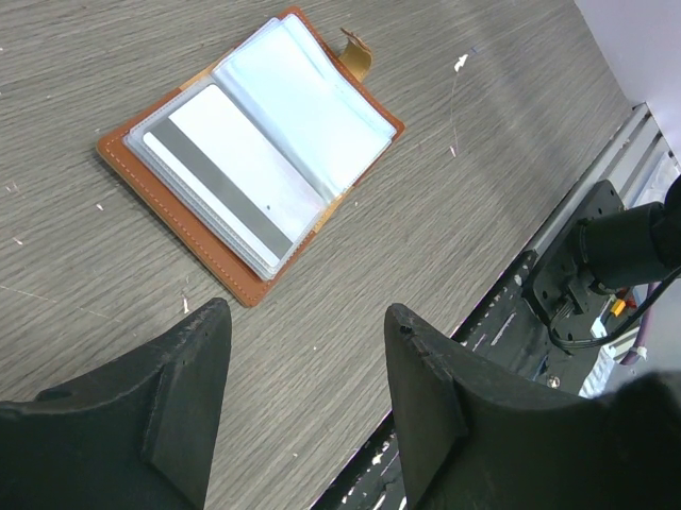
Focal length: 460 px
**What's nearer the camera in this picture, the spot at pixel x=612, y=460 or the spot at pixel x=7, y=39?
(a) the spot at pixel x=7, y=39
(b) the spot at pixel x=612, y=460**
b

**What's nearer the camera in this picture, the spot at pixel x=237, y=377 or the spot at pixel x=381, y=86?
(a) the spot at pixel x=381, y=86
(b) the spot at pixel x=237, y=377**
b

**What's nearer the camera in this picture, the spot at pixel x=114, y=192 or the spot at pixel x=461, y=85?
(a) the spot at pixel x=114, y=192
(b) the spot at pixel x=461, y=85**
a

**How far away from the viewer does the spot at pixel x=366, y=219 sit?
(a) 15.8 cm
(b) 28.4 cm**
b

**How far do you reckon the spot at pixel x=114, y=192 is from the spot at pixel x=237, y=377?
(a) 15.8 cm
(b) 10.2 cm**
b

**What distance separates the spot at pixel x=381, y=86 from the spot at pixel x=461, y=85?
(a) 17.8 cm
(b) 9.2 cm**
b

